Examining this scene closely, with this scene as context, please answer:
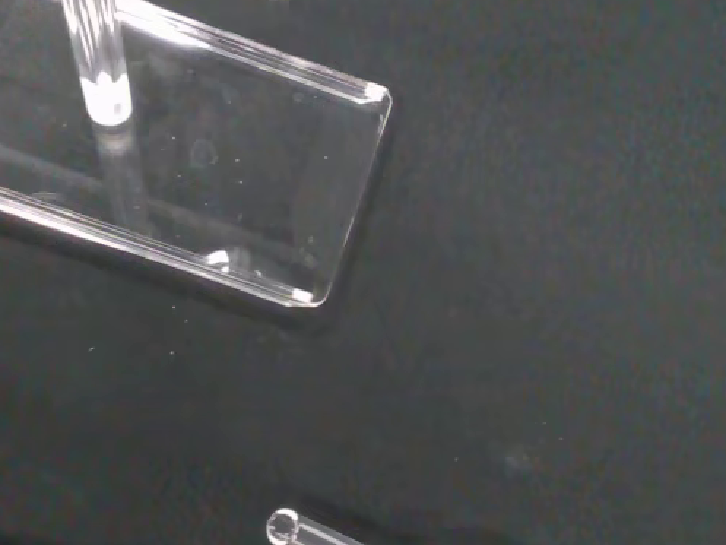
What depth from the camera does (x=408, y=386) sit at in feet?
1.058

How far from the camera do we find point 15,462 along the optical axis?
0.291 m

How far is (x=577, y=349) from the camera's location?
0.339 meters

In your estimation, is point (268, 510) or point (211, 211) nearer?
point (268, 510)

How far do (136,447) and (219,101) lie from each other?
0.442 feet

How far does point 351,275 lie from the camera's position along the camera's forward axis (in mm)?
332

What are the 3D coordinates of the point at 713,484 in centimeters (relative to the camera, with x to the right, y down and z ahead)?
(12.7, 7.7, 33.1)

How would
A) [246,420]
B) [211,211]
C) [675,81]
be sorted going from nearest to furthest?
[246,420]
[211,211]
[675,81]

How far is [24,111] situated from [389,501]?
0.637ft

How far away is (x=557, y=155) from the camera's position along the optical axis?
0.365 metres

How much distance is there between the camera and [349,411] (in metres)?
0.316

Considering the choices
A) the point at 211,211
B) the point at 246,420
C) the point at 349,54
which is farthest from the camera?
the point at 349,54

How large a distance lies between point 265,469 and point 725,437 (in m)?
0.170

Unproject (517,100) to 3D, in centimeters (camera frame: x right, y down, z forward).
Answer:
(6.4, -7.2, 37.1)

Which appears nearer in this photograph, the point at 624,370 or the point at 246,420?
the point at 246,420

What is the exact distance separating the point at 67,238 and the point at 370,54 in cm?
14.2

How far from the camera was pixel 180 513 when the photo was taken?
29.5 cm

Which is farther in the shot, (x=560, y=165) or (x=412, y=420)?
(x=560, y=165)

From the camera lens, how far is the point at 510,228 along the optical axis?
0.351 meters

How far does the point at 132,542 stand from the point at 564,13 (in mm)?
276

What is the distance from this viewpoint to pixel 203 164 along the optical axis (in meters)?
0.335

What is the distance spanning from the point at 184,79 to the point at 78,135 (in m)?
0.046

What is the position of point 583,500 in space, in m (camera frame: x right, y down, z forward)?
(0.078, 0.080, 0.321)
